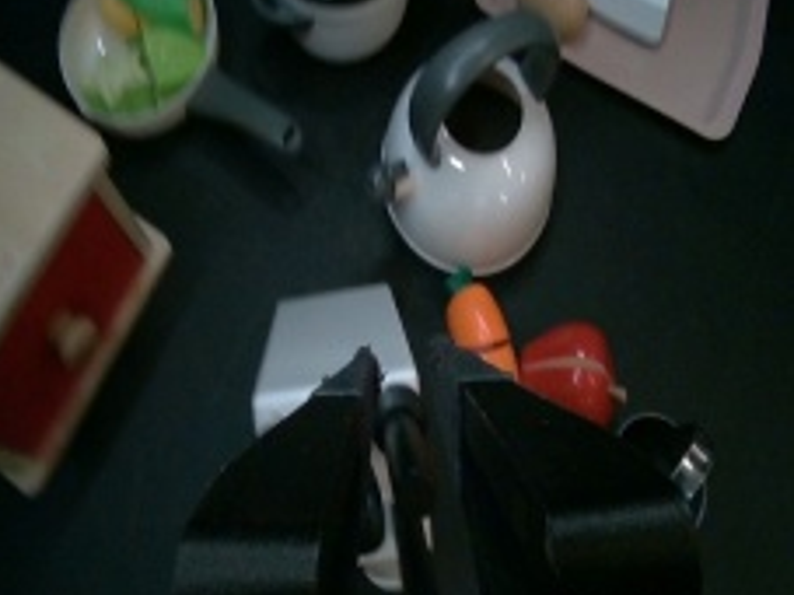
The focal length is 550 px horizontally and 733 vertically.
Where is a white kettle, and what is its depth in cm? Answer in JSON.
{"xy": [466, 169], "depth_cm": 35.0}
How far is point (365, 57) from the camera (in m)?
0.449
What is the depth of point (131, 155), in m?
0.444
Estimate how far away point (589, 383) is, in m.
0.330
